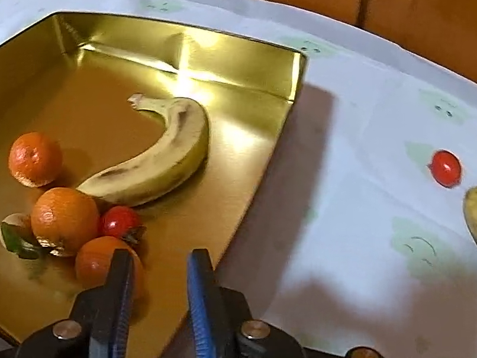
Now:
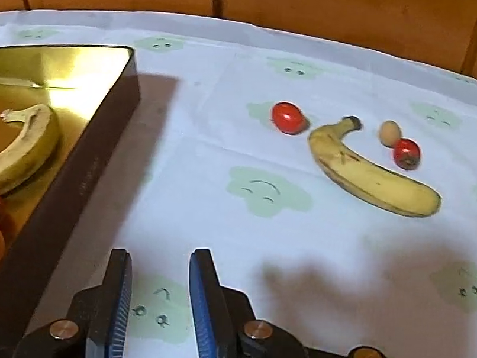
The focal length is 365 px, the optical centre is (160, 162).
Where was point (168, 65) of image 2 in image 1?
[322, 76]
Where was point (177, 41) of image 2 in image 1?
[327, 49]
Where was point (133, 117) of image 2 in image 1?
[289, 133]
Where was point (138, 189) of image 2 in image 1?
[300, 228]
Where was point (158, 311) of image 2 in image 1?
out of view
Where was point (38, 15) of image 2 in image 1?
out of view
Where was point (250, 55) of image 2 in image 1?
[401, 82]
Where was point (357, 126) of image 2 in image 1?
out of view
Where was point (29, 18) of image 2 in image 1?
out of view
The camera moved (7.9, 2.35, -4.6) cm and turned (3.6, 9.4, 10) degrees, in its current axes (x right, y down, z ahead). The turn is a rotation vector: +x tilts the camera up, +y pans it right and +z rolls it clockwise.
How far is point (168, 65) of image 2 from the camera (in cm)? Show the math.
Same point in image 1: (322, 76)
Lens distortion: too large to triangulate
Depth by eye ≈ 41.0 cm
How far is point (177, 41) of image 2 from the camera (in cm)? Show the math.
Same point in image 1: (327, 49)
Lens distortion: too large to triangulate
Depth by eye ≈ 45.1 cm
